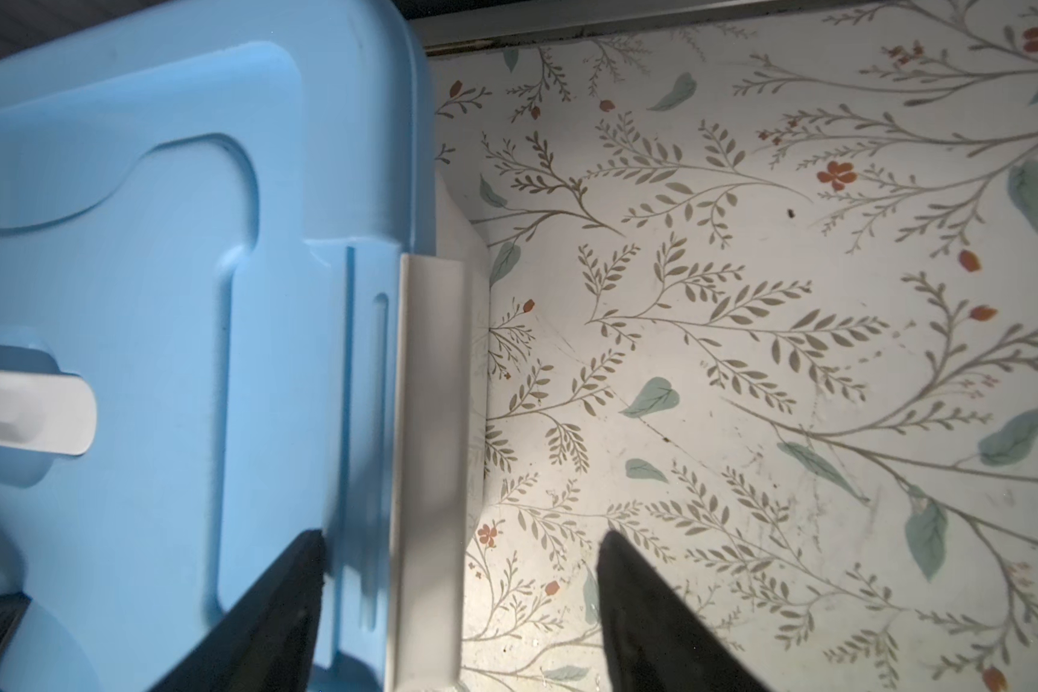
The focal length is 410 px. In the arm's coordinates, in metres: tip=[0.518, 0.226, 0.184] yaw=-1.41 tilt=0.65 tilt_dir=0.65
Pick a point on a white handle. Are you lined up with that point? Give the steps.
White handle: at (33, 411)
Spot straight below the gripper: (467, 537)
Gap right in the image ≈ -0.149 m
Gap up in the image ≈ 0.026 m
Image right, in the arm's axes = (cos(yaw), sin(yaw)) = (cos(-1.41), sin(-1.41)) = (0.160, -0.987)
Image up, in the arm's axes = (-sin(yaw), cos(yaw)) = (0.987, 0.160)
Move = gap right × image right + gap up × image up = -0.149 × (0.160, -0.987) + 0.026 × (0.987, 0.160) = (0.002, 0.151) m
Target = tip + move = (0.518, 0.226) + (0.002, 0.151) = (0.520, 0.377) m
Distance to move = √(0.002² + 0.151²) = 0.151 m
Lined up (within 0.02 m)? 0.151 ≥ 0.02, so no
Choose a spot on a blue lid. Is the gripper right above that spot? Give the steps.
Blue lid: at (170, 183)
Spot straight below the gripper: (467, 537)
Gap right in the image ≈ -0.085 m
Gap up in the image ≈ 0.091 m
Image right, in the arm's axes = (cos(yaw), sin(yaw)) = (cos(-1.41), sin(-1.41)) = (0.160, -0.987)
Image up, in the arm's axes = (-sin(yaw), cos(yaw)) = (0.987, 0.160)
Move = gap right × image right + gap up × image up = -0.085 × (0.160, -0.987) + 0.091 × (0.987, 0.160) = (0.076, 0.098) m
Target = tip + move = (0.518, 0.226) + (0.076, 0.098) = (0.594, 0.324) m
Distance to move = √(0.076² + 0.098²) = 0.124 m
Lined up (within 0.02 m)? 0.124 ≥ 0.02, so no
